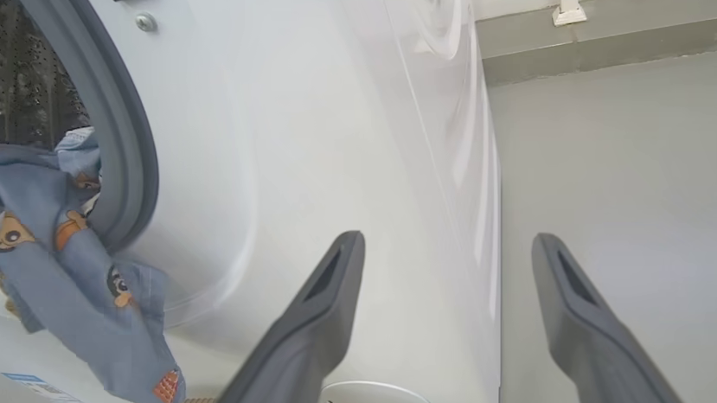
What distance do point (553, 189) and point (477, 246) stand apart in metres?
0.322

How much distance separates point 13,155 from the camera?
0.307 meters

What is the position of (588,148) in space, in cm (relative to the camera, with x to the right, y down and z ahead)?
(38.1, -8.7, 64.9)

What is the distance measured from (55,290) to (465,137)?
308 mm

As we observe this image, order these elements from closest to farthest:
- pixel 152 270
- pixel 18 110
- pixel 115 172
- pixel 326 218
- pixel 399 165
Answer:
pixel 399 165 < pixel 326 218 < pixel 115 172 < pixel 152 270 < pixel 18 110

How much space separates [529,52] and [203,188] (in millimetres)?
737

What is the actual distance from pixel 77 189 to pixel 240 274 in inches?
5.36

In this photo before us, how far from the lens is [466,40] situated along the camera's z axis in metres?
0.423

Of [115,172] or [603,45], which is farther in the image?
[603,45]

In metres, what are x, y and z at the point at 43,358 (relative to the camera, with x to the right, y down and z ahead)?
(-0.315, 0.158, 0.487)

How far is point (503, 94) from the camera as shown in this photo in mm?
856

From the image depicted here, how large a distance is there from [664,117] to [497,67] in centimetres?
32.9

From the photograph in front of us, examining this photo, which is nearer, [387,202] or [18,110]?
[387,202]

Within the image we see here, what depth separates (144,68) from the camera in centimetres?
21.8

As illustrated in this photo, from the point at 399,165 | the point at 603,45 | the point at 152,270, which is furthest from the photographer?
the point at 603,45

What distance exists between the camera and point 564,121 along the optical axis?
0.722 metres

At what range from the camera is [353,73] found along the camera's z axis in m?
0.170

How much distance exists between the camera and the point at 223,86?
0.204 metres

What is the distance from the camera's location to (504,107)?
0.822 metres

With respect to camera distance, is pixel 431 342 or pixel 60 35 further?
pixel 431 342

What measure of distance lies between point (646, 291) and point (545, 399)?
17.4cm

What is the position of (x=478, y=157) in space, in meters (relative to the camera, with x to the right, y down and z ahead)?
(0.125, -0.045, 0.427)

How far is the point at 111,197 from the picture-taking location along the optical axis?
29.2 centimetres
